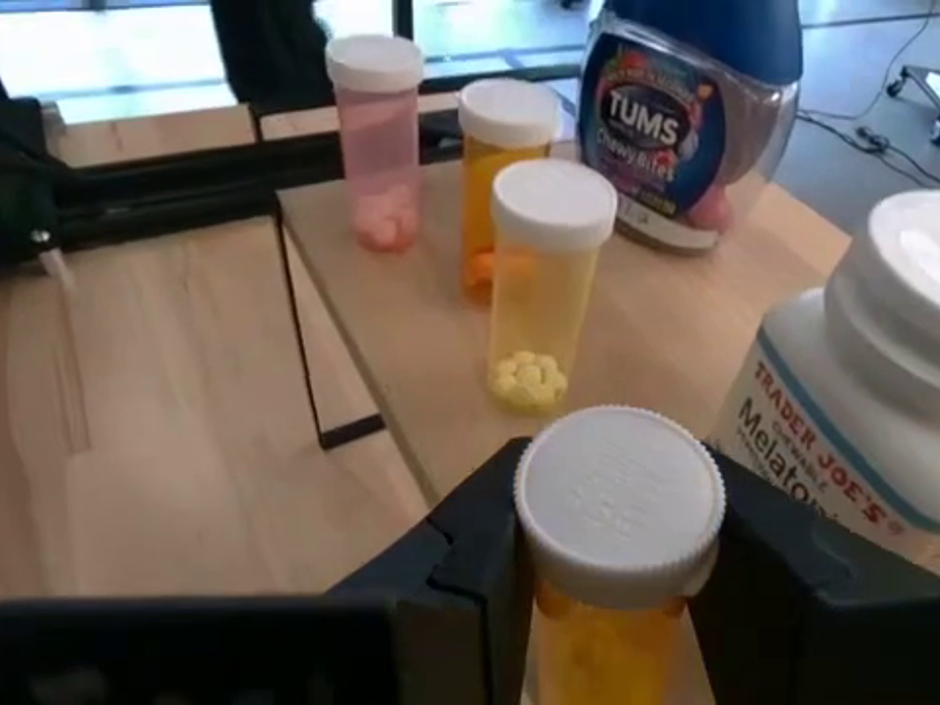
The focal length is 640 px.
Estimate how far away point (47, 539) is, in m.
0.274
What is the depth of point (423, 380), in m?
0.172
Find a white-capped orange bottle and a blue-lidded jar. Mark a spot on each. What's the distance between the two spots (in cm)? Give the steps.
White-capped orange bottle: at (617, 539), depth ~ 7.4 cm
Blue-lidded jar: at (688, 108), depth ~ 18.7 cm
Difference in the image plane ~ 10.0 cm
Depth difference = 18.7 - 7.4 = 11.3 cm
Distance = sqrt(difference in the image plane**2 + depth difference**2) = sqrt(10.0**2 + 11.3**2) = 15.1 cm
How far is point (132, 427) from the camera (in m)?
0.319
